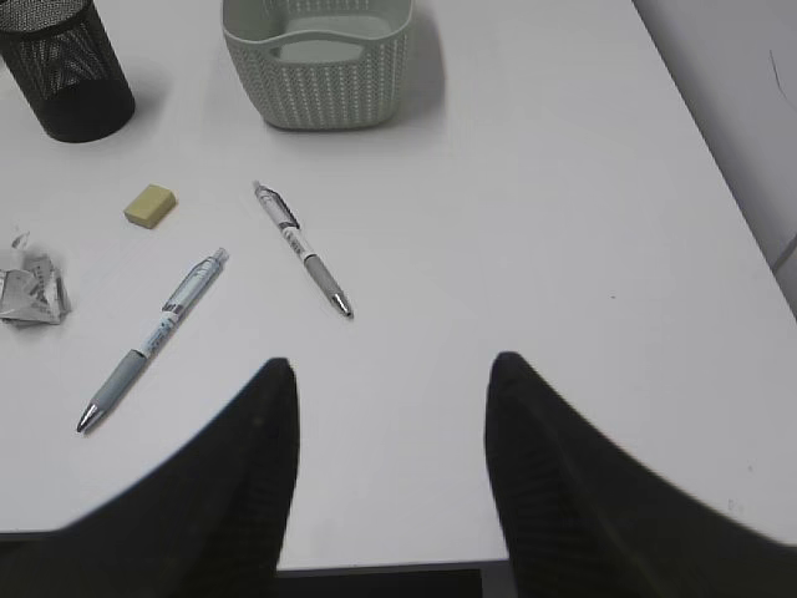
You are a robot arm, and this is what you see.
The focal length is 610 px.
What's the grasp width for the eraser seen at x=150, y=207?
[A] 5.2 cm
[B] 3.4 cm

B

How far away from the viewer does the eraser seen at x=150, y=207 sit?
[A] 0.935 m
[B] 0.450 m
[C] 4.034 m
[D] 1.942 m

B

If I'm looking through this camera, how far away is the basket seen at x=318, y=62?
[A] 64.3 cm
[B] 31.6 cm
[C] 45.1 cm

C

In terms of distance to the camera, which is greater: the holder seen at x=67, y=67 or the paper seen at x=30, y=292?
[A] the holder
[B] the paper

A

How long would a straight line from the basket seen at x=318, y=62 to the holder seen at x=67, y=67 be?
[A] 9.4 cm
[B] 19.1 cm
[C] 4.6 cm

B

